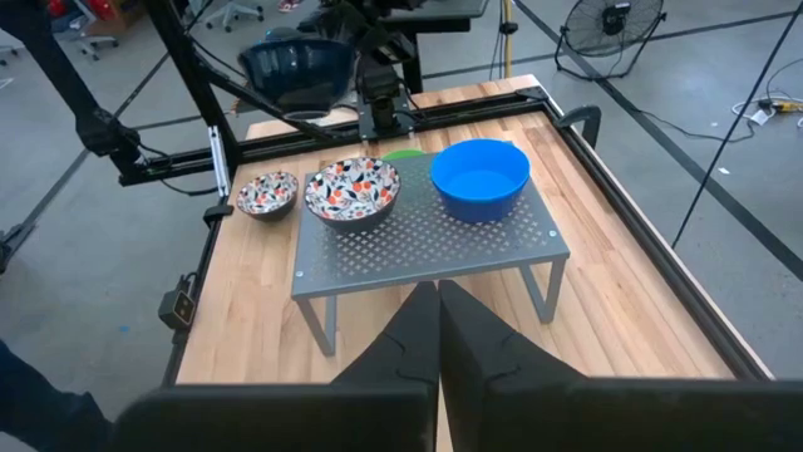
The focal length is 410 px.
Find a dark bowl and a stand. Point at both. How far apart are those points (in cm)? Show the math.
Dark bowl: at (353, 190), depth ≈ 54.1 cm
Stand: at (661, 18), depth ≈ 246.1 cm
Gap across the image ≈ 207.8 cm
Depth gap = 246.1 − 54.1 = 192.0 cm
Total distance = √(gap across the image² + depth gap²) = √(207.8² + 192.0²) = 282.9 cm
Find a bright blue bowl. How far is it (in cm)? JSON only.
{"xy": [481, 167], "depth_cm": 54.1}
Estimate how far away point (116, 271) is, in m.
1.929
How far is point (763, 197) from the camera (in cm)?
177.8
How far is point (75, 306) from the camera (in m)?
1.807
